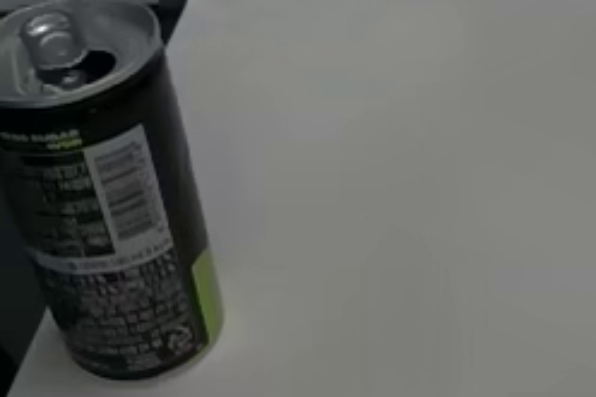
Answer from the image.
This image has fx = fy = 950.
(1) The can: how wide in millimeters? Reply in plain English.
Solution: About 49 millimetres across.
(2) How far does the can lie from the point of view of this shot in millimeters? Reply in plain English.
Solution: Approximately 237 millimetres.
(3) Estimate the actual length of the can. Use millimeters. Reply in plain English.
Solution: Probably 109 millimetres.
